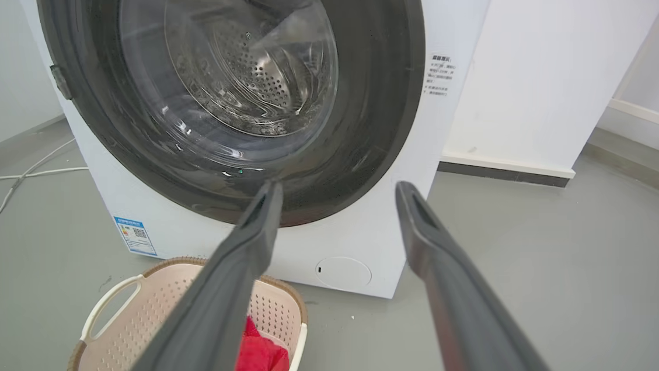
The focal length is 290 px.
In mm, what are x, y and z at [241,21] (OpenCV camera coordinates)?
(-122, -226, 387)

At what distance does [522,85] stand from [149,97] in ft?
3.232

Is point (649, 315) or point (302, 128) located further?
point (649, 315)

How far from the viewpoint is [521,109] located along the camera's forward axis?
2.964 feet

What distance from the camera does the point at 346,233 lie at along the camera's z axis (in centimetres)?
52.7

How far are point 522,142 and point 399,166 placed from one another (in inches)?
31.14

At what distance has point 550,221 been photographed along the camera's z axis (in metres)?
0.890

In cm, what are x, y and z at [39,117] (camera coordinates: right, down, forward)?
(-112.4, -26.3, 107.3)

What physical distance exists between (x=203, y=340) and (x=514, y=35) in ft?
3.341

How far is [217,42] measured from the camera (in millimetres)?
412

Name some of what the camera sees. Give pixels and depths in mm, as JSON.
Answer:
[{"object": "basket", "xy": [155, 299], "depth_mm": 527}]

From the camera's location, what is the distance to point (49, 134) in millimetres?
1145

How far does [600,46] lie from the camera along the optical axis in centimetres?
75.5

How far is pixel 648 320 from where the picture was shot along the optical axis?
62.1cm

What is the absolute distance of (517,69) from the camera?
0.835 meters

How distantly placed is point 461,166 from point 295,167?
0.838 m

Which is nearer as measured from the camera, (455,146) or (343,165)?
(343,165)

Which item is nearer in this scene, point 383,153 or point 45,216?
point 383,153
